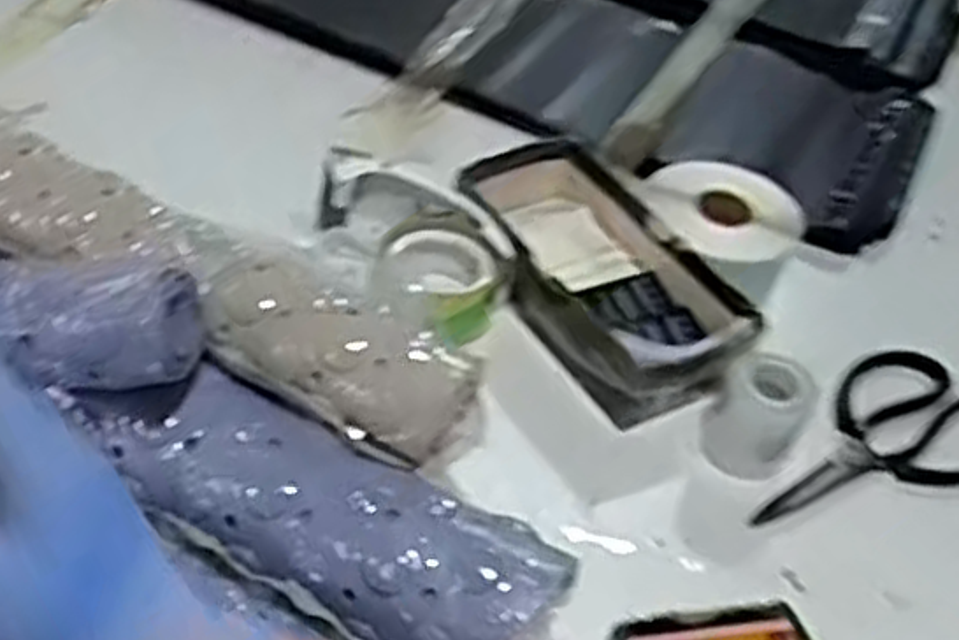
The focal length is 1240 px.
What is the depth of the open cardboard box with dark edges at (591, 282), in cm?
85.2
